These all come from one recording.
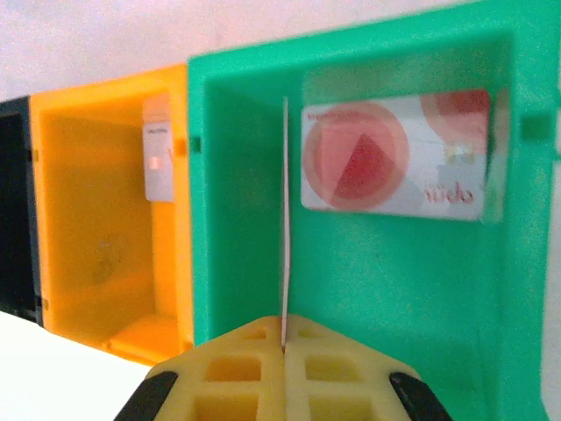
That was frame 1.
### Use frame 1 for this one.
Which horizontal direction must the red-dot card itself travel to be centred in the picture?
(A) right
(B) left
(B)

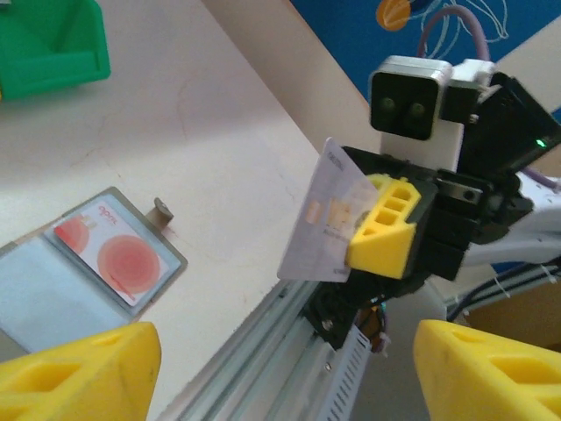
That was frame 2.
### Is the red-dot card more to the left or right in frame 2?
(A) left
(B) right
(A)

